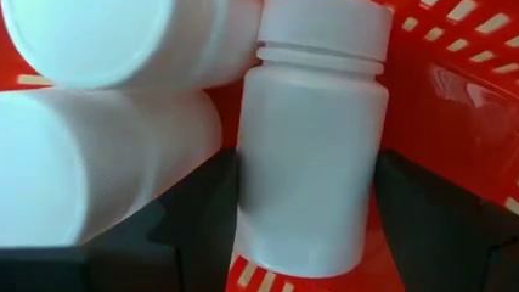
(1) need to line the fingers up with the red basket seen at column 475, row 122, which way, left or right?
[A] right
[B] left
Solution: [A]
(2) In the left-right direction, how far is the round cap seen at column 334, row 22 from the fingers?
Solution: Right 0.5 cm.
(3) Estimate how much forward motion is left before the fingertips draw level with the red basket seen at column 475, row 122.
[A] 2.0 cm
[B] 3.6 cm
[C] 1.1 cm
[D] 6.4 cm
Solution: [B]
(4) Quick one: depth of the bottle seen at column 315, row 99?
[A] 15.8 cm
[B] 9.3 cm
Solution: [B]
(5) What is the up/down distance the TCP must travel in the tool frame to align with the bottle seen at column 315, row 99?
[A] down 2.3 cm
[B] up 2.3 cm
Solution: [B]
